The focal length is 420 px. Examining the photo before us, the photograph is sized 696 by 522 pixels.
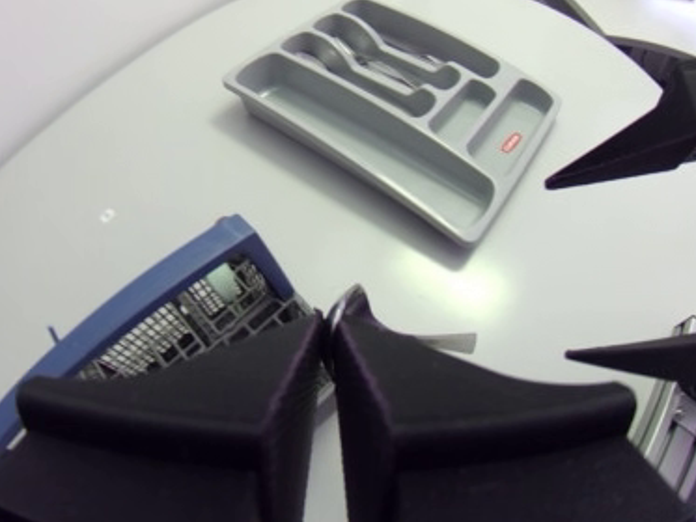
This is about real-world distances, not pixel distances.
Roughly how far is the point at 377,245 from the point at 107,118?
0.445m

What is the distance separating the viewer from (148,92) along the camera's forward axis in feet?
1.822

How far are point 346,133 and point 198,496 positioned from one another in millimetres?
499

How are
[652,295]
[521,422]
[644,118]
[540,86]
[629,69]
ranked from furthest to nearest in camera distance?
[629,69]
[540,86]
[652,295]
[644,118]
[521,422]

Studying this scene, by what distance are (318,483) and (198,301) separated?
0.188m

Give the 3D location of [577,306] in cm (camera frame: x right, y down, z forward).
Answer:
(23.8, 5.3, 39.4)

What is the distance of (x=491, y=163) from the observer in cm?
47.6

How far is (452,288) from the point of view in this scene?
409mm

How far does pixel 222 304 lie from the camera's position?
10.75 inches

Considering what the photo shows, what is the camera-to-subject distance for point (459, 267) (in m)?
0.419

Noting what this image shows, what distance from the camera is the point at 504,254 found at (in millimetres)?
425

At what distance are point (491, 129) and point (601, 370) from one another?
12.45 inches

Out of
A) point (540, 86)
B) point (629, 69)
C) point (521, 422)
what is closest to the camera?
point (521, 422)

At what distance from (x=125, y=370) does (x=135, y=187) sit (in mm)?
298

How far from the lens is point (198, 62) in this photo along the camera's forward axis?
1.918 feet

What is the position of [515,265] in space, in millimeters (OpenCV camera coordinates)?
(175, 8, 419)

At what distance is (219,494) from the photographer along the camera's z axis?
0.038m

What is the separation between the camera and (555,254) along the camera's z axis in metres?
0.422

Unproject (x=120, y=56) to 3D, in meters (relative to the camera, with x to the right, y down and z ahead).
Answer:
(-0.390, -0.341, 0.585)

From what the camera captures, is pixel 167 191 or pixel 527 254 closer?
pixel 527 254

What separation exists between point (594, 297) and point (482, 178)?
0.180 metres

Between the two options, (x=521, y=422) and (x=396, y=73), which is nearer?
(x=521, y=422)

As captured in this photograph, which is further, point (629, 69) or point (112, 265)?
point (629, 69)
